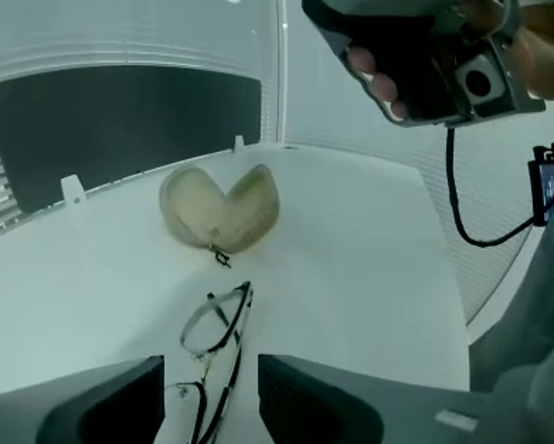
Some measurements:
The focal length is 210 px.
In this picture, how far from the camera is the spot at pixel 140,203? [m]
~0.306 m

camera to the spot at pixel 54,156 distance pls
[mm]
~236 mm

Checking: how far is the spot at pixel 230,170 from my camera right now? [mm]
~480 mm

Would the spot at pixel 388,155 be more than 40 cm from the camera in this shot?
yes

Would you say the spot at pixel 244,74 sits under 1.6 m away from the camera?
yes

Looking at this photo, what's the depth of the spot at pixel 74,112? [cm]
~25.2 cm

